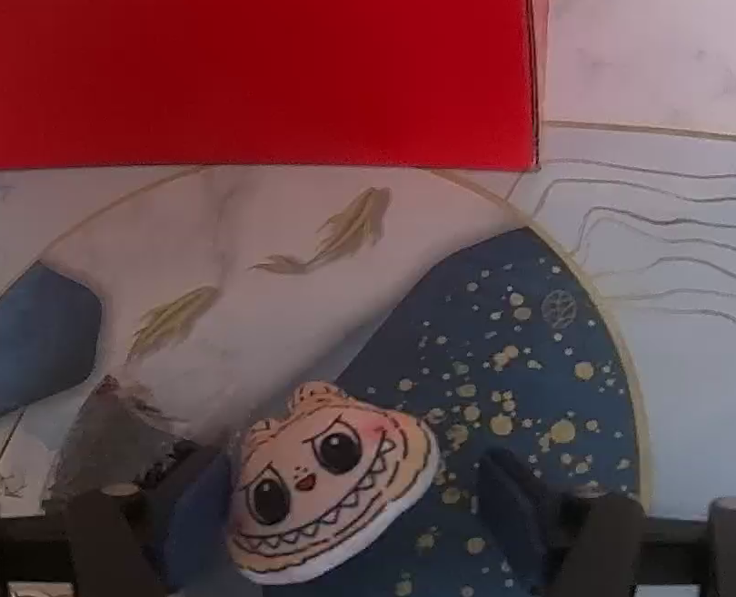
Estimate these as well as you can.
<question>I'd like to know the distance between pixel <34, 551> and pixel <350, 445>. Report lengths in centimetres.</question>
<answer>8.0 centimeters.</answer>
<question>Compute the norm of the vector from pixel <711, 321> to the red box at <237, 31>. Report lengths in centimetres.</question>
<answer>17.4 centimeters.</answer>
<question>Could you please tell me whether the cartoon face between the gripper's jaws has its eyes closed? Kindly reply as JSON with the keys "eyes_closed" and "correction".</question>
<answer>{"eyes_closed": false, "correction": "The cartoon face's eyes are wide open, large and dark."}</answer>
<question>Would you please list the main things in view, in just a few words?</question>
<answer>Red box, cartoon-face item, gripper jaws, patterned surface</answer>
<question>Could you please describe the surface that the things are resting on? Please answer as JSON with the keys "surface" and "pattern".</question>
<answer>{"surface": "a flat, decorated surface", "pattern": "pale marble look with gold fish, gold lines and dark blue areas, one with gold speckles"}</answer>
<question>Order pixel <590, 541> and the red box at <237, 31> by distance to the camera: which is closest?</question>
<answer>Pixel <590, 541>.</answer>
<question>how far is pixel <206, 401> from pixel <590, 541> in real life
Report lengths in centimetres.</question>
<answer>14.6 centimeters.</answer>
